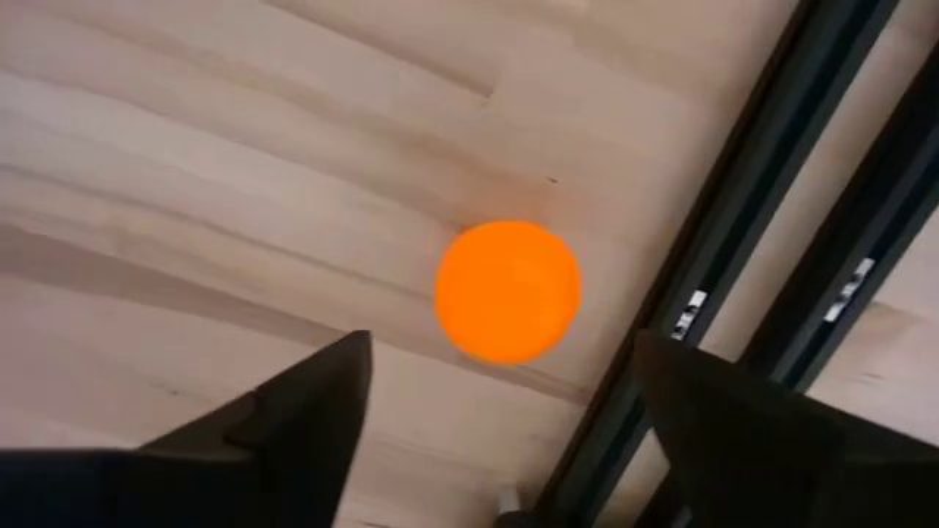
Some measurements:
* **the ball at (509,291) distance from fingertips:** 5.4 cm
